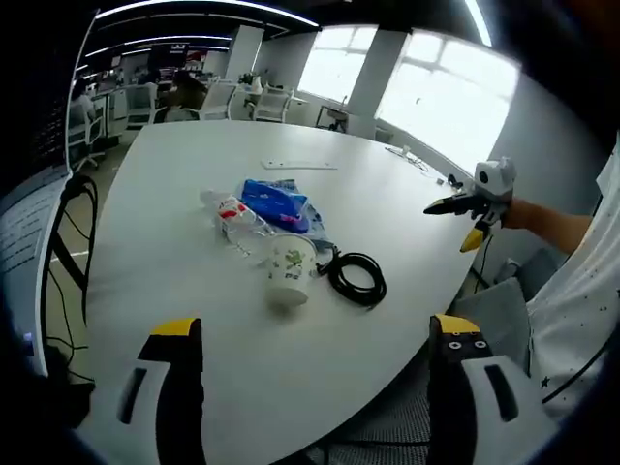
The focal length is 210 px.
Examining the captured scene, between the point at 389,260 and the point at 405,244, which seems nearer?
the point at 389,260

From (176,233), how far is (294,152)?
0.56 m

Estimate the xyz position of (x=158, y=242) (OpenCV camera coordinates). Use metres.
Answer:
(-0.256, 0.020, 0.260)

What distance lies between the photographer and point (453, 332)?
0.246 ft

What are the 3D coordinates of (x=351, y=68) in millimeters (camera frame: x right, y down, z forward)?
(622, -2842, 2705)

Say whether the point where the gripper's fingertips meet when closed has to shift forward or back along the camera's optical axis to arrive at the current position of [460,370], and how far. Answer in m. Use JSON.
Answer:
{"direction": "back", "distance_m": 0.074}

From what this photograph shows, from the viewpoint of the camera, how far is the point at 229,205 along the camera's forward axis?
11.80 inches

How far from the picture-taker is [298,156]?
2.325 feet

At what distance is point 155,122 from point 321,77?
3.18 meters

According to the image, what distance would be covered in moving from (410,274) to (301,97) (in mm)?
4474

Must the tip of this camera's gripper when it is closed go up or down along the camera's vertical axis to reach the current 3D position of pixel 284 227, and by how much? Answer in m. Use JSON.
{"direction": "up", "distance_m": 0.057}

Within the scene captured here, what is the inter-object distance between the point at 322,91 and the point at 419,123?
2.15 meters

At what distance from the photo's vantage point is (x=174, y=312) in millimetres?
196

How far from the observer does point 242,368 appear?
7.09 inches

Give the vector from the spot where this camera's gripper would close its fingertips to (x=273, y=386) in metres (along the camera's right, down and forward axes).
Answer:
(-0.044, 0.123, 0.051)

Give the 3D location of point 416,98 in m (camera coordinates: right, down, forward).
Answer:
(1.371, -1.804, 2.108)

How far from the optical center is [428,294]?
14.29 inches

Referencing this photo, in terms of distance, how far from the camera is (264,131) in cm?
86.4

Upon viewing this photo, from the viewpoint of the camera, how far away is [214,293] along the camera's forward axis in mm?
241

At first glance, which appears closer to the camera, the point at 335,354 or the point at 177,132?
the point at 335,354

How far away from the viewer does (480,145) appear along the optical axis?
5.364 ft

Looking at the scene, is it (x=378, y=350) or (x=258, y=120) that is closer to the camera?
(x=378, y=350)

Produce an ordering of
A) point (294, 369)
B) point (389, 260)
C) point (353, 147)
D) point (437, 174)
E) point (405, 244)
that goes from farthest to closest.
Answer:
1. point (437, 174)
2. point (353, 147)
3. point (405, 244)
4. point (389, 260)
5. point (294, 369)

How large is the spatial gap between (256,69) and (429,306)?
20.975 ft

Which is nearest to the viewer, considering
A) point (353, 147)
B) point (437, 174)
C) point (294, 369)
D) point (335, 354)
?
point (294, 369)

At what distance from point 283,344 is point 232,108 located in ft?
10.64

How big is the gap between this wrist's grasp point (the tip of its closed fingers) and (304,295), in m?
0.12
